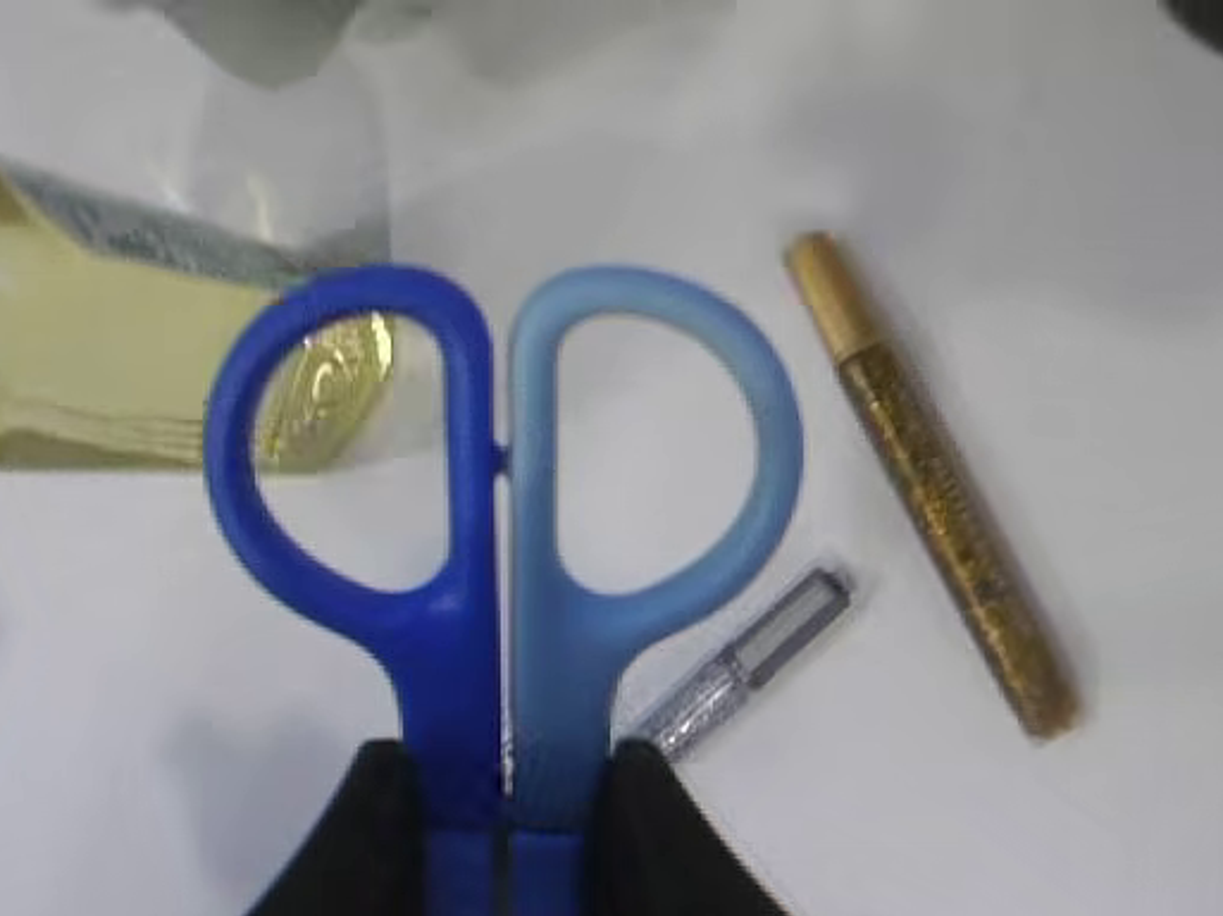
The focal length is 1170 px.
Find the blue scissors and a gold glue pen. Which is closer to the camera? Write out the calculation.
Blue scissors: pixel (504, 833), depth ≈ 11.1 cm
Gold glue pen: pixel (907, 435), depth ≈ 27.8 cm
Compare the depths: 11.1 < 27.8
Closer to the camera: blue scissors
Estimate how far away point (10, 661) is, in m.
0.446
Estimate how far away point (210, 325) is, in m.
0.292
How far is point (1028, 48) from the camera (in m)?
0.272
